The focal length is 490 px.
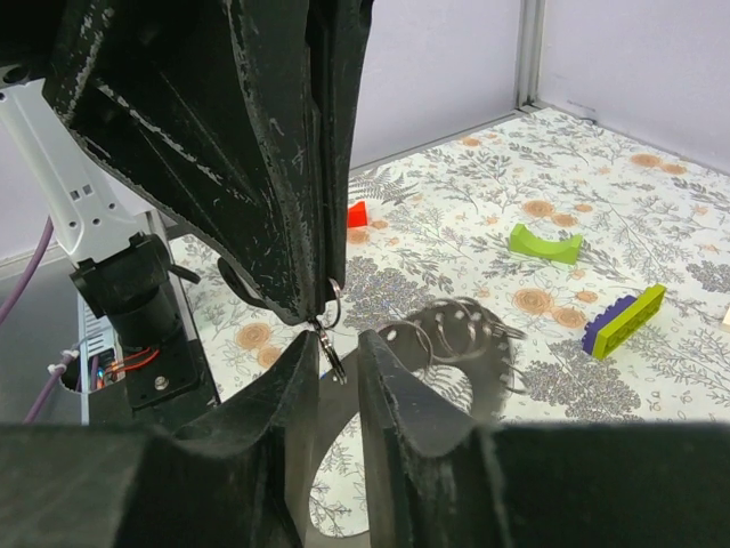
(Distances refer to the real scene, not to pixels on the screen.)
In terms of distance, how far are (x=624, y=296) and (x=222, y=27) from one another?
528 mm

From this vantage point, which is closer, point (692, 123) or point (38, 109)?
point (38, 109)

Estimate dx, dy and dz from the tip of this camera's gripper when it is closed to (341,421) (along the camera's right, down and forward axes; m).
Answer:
(-0.013, 0.113, 0.294)

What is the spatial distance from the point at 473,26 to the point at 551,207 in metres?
0.403

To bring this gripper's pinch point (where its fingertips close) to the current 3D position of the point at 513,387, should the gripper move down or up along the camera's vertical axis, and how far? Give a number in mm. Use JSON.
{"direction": "down", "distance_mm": 83}

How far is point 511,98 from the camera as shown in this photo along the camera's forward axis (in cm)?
99.6

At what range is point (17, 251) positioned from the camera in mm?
717

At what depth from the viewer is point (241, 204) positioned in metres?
0.123

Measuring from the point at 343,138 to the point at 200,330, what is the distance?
48.5 centimetres

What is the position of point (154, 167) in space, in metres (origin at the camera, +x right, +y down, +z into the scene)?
(-0.055, -0.028, 0.126)

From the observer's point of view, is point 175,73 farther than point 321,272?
No

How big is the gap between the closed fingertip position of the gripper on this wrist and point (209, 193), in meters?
0.057

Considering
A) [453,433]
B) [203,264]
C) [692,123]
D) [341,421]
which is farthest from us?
[692,123]

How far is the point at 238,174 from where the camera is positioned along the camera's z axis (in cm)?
11.7

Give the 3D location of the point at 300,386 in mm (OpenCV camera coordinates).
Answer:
(-13, 23, 101)

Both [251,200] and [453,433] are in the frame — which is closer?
[453,433]

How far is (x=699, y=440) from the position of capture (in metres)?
0.034

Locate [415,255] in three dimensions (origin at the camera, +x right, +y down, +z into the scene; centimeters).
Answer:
(6.2, -2.3, 61.8)

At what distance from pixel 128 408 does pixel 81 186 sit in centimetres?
21.9

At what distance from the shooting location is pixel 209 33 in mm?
99

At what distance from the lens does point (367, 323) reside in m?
0.536

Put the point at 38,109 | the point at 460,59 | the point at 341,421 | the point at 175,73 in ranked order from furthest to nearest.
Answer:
the point at 460,59
the point at 341,421
the point at 38,109
the point at 175,73

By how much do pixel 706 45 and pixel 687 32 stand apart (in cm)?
3.3

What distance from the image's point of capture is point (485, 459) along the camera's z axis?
3.5 cm

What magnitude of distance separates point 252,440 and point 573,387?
436mm

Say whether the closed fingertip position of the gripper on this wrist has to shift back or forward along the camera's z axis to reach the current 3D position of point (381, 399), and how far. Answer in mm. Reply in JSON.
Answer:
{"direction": "back", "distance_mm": 55}

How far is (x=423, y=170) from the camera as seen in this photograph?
0.781m
